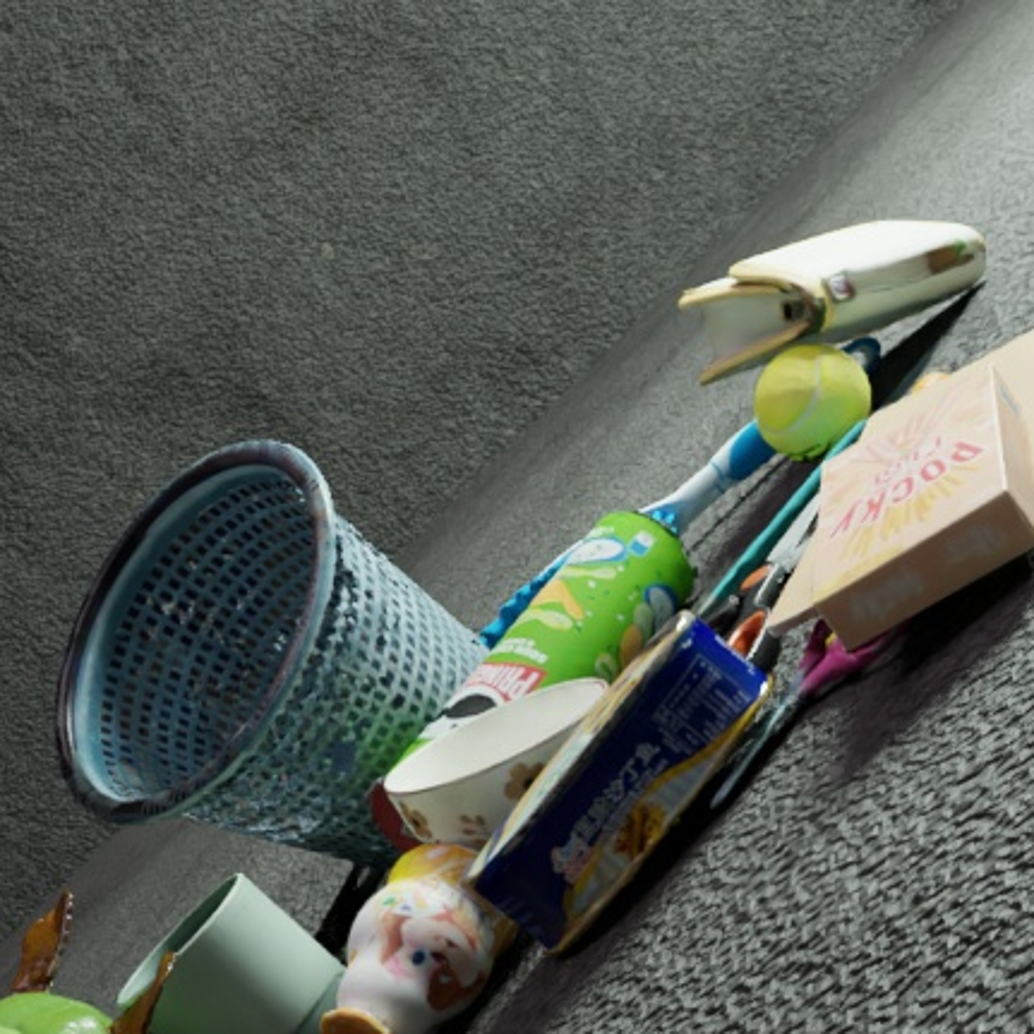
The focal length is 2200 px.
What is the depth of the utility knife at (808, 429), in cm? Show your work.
Opposite edges: (881, 349), (701, 611)
Actual size across the view ~ 16.9 cm
Apparent size = sqrt((881 - 701)**2 + (611 - 349)**2) = 318 px
Distance from the camera = focal length * actual size / apparent size = 2200 * 16.9 / 318 = 116.9 cm
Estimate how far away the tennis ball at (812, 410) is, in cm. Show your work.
Opposite edges: (752, 402), (873, 402)
Actual size across the view ~ 6.7 cm
Apparent size = 873 - 752 = 121 px
Distance from the camera = focal length * actual size / apparent size = 2200 * 6.7 / 121 = 121.8 cm
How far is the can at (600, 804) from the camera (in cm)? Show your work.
Opposite edges: (727, 643), (512, 921)
Actual size across the view ~ 14.6 cm
Apparent size = sqrt((727 - 512)**2 + (921 - 643)**2) = 351 px
Distance from the camera = focal length * actual size / apparent size = 2200 * 14.6 / 351 = 91.5 cm
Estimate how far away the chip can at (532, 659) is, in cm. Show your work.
Opposite edges: (664, 523), (397, 842)
Actual size across the view ~ 22.8 cm
Apparent size = sqrt((664 - 397)**2 + (842 - 523)**2) = 416 px
Distance from the camera = focal length * actual size / apparent size = 2200 * 22.8 / 416 = 120.6 cm
